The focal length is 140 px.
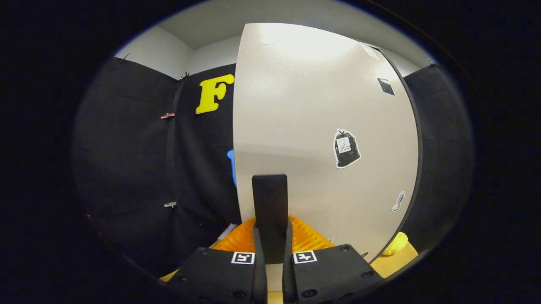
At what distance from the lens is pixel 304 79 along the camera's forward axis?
0.149 m

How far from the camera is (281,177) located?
0.135 metres

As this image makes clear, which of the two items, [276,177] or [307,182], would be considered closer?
[276,177]

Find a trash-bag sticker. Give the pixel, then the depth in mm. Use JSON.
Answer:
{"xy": [346, 148], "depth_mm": 155}

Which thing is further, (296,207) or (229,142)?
(229,142)

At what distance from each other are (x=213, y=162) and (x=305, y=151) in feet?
2.347

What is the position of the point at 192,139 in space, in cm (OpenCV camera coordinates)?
(-48.6, -11.4, 74.0)

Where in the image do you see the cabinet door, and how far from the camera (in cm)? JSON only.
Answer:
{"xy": [312, 126], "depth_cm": 15.2}

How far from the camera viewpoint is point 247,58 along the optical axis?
0.482 ft

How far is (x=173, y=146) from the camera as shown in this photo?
28.08 inches

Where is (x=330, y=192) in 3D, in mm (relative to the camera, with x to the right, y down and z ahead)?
(76, 54, 157)

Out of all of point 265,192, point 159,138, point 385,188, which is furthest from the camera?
point 159,138

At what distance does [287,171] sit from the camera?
153 mm

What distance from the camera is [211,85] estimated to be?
29.18 inches

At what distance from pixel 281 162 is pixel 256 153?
30mm

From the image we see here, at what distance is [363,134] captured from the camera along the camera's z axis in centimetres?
15.4

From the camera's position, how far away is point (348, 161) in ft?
0.512

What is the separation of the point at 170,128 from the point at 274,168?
90.7cm

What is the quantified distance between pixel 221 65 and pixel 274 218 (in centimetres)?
117.1
